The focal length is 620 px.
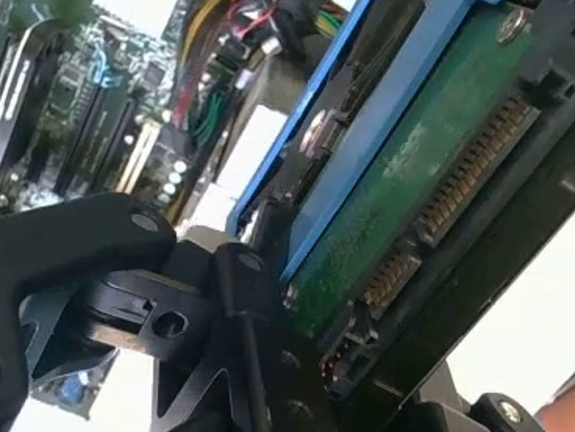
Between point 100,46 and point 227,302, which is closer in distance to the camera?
point 227,302

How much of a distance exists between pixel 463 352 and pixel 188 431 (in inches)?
19.55

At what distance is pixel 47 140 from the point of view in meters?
0.437

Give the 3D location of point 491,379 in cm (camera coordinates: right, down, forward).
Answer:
(18.6, 14.9, 55.2)

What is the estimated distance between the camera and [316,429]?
8.0 centimetres

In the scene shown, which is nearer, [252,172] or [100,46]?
[252,172]

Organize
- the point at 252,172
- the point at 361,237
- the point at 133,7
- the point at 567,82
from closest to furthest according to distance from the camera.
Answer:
the point at 567,82 → the point at 361,237 → the point at 252,172 → the point at 133,7

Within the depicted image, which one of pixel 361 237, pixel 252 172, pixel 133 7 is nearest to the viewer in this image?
pixel 361 237

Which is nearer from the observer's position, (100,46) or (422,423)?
(422,423)

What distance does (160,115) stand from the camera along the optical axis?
42.7 centimetres

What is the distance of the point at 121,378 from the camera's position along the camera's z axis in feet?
1.111

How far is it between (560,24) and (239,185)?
8.35 inches

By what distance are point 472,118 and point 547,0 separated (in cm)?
1.9

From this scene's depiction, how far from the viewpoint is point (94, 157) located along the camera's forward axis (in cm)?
44.1

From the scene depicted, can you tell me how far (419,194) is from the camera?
0.334 ft

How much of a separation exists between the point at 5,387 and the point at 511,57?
0.272ft

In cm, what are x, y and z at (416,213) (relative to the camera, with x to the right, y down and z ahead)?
(2.1, 0.0, 10.0)

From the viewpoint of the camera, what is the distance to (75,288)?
0.101 meters

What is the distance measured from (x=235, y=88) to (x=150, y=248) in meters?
0.322

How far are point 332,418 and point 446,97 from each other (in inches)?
2.26

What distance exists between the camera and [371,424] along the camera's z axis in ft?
0.357

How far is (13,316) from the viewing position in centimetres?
7.7

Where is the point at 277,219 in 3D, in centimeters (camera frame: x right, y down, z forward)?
(-0.2, 0.1, 14.7)
